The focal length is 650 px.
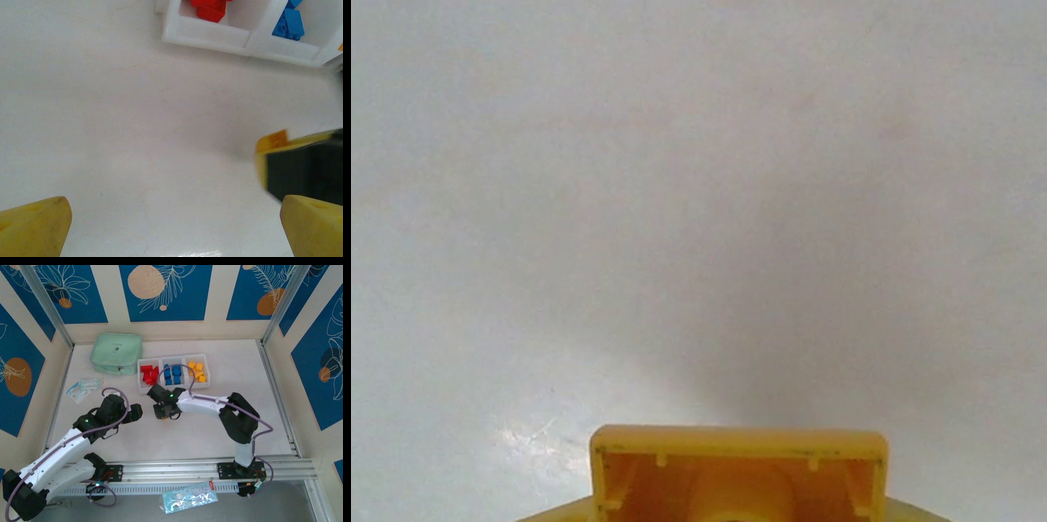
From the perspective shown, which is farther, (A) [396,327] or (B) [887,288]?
(A) [396,327]

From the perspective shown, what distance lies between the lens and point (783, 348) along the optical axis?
13.1 cm

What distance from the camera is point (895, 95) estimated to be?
0.123m

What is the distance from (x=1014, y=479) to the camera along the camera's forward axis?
0.408ft

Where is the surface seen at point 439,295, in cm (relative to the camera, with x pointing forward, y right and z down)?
(14.5, -5.7, 0.8)

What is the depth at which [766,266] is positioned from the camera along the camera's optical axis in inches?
5.14

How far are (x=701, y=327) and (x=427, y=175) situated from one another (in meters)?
0.068

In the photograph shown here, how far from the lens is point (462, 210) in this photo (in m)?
0.142

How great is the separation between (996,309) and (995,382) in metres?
0.015

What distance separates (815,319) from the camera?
0.129m

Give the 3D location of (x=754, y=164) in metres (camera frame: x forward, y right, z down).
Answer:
(0.129, 0.011, -0.019)

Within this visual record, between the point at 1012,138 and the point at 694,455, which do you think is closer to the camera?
the point at 694,455

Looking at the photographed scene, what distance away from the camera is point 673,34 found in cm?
13.1

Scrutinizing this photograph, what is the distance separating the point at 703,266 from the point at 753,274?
0.010 m

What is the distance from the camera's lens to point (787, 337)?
0.131 m

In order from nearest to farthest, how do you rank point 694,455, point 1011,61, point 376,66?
point 694,455 → point 1011,61 → point 376,66

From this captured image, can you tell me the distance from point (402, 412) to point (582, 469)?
0.145 ft

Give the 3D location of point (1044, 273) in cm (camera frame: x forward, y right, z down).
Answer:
(12.0, 6.6, 0.2)

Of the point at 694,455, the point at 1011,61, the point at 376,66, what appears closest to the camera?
the point at 694,455

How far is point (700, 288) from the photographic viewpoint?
0.438 ft

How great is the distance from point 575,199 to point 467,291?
0.032 meters

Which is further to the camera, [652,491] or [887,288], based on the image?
[887,288]
